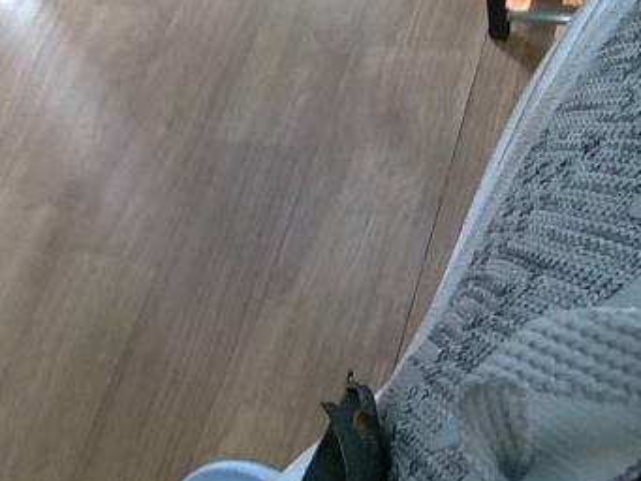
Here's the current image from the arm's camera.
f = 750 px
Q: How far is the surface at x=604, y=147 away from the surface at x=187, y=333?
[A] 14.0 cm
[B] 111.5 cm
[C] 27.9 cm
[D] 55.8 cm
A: [D]
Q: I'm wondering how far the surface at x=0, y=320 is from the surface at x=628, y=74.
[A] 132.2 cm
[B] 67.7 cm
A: [B]
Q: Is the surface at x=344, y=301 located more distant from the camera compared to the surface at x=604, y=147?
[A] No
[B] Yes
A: [B]
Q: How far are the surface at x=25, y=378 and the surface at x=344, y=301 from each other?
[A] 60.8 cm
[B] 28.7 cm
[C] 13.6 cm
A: [B]
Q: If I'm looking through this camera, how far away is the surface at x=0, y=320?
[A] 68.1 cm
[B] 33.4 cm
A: [A]
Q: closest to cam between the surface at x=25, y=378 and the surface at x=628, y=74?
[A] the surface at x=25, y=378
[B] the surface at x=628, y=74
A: [B]
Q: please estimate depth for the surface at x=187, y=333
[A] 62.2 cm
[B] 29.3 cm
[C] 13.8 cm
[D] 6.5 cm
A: [A]
